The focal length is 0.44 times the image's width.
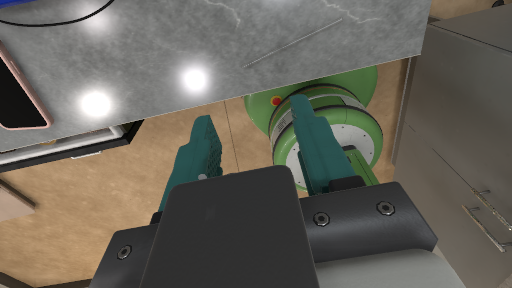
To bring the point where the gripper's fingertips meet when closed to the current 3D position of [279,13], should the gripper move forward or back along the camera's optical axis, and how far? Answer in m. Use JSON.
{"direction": "forward", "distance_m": 0.147}

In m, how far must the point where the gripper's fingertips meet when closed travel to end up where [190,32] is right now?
0.224

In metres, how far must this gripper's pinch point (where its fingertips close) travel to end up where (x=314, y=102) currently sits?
0.668

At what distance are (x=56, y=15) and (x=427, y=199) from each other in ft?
4.622

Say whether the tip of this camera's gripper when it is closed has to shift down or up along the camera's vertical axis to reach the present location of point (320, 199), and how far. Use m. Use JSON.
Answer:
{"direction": "down", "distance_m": 0.031}

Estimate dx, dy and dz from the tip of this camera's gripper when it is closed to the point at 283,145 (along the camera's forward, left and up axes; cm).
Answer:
(62.9, -9.4, -1.9)

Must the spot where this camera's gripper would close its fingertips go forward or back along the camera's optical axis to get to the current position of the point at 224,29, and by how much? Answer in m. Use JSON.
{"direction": "forward", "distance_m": 0.156}

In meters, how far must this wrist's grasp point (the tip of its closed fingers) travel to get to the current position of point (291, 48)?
0.220

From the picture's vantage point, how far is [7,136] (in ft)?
1.317

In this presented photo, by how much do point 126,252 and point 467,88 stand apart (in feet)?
3.345

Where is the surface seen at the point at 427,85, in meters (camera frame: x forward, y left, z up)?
(0.943, -0.693, 0.236)

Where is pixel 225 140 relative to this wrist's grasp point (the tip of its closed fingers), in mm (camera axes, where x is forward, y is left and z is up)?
(1222, 179, 6)

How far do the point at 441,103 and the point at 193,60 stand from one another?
0.966m

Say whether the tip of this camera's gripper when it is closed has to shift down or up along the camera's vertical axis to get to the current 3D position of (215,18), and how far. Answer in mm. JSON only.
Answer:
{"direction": "up", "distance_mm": 150}

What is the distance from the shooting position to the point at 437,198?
103.2 centimetres

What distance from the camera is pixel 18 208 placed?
62.10 inches

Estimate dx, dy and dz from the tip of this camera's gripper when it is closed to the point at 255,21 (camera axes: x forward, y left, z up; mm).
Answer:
(152, -1, 148)

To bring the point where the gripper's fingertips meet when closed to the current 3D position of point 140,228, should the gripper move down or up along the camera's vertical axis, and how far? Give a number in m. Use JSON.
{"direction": "down", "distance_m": 0.043}

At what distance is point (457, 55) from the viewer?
30.25 inches

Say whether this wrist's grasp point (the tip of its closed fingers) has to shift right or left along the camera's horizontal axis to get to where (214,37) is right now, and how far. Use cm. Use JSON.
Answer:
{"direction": "left", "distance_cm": 5.5}
